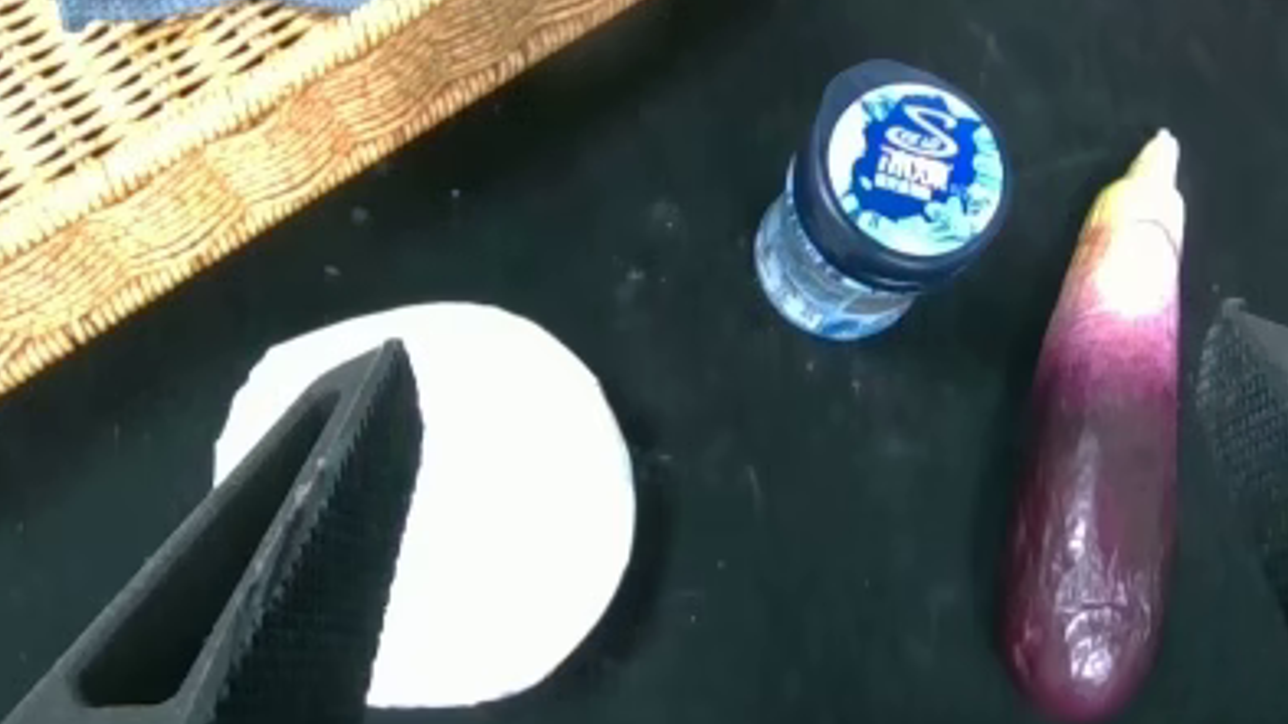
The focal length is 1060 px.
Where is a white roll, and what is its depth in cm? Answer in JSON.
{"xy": [499, 496], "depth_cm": 26.9}
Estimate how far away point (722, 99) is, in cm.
31.0
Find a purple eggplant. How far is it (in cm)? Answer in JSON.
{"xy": [1099, 466], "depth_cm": 26.9}
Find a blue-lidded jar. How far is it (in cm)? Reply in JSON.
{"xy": [889, 198], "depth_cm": 22.8}
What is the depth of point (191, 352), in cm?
28.5
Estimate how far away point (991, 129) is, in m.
0.23
